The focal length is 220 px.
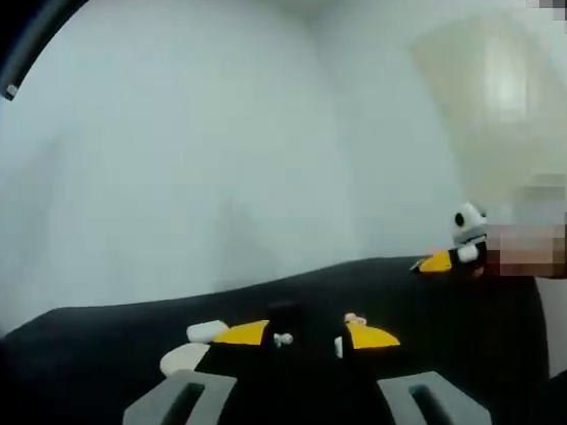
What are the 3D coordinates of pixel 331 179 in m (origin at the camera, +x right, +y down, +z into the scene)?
(0.209, -0.145, 0.928)

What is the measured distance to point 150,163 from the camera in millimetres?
557

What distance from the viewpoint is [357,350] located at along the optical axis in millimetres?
75

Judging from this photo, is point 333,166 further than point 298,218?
Yes

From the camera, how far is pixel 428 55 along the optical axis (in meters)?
0.54

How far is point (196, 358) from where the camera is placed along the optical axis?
160mm

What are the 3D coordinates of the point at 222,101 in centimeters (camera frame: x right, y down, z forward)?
(-23.4, -41.2, 71.5)

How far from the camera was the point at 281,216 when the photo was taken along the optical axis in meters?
0.77

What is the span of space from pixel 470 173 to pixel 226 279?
2.815 ft

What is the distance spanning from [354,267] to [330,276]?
0.14m

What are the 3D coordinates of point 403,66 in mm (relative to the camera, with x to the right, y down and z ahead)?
(471, -618, 647)

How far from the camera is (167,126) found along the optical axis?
59.7cm

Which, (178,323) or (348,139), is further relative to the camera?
(348,139)

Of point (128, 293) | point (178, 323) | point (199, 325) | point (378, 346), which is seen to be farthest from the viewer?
point (128, 293)

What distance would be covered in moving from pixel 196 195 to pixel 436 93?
2.958ft

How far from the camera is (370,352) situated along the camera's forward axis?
7.2cm

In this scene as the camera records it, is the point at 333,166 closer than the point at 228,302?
No

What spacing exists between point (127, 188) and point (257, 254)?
0.47 m

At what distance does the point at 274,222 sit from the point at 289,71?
750mm

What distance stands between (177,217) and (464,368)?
2.205 feet

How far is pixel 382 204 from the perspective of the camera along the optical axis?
82.3cm

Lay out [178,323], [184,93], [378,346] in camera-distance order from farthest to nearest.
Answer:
[184,93] → [178,323] → [378,346]

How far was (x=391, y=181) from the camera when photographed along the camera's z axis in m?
0.78
